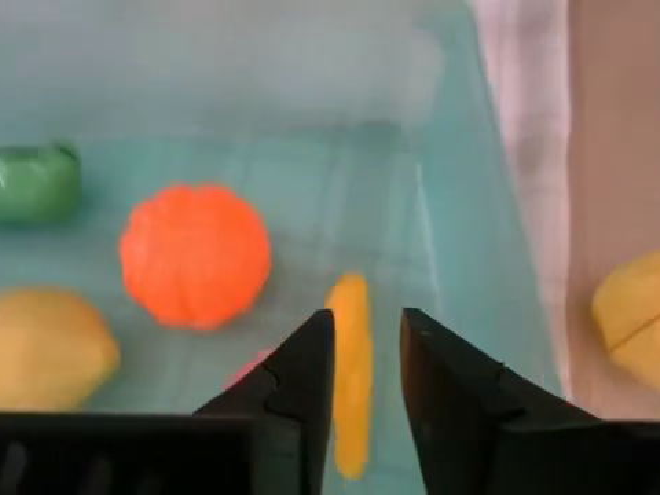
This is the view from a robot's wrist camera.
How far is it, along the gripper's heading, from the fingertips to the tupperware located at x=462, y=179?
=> 97 millimeters
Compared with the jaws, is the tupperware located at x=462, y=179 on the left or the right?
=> Right
